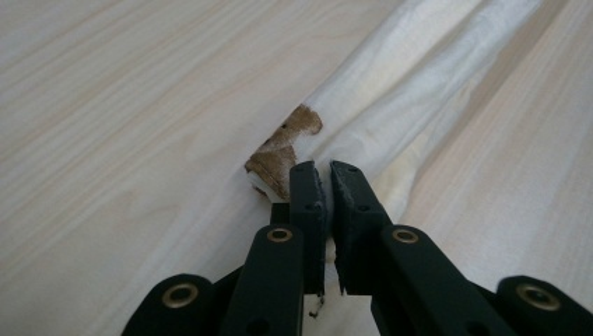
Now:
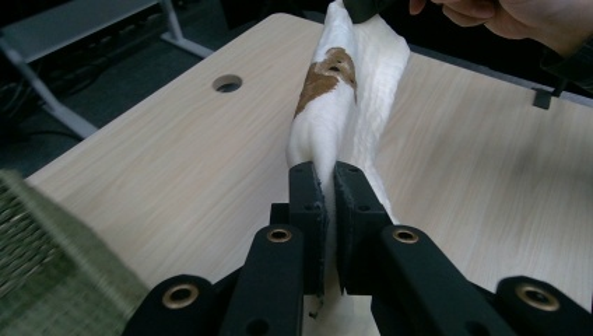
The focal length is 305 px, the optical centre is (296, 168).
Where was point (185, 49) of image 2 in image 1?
out of view
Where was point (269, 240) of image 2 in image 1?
on the gripper
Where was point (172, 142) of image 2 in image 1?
out of view
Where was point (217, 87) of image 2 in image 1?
out of view
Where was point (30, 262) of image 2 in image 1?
out of view
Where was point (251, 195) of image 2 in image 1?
[132, 26]
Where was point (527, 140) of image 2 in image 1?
out of view
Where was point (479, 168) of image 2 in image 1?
out of view
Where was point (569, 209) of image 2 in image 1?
out of view
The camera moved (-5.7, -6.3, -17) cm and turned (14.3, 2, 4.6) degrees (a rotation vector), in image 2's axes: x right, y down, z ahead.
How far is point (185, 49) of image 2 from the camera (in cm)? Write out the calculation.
In image 1: out of view, so can't triangulate
Estimated depth ≈ 178.8 cm
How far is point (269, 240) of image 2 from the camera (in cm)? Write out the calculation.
In image 1: it moves with the camera, so can't triangulate
Estimated depth ≈ 7.0 cm
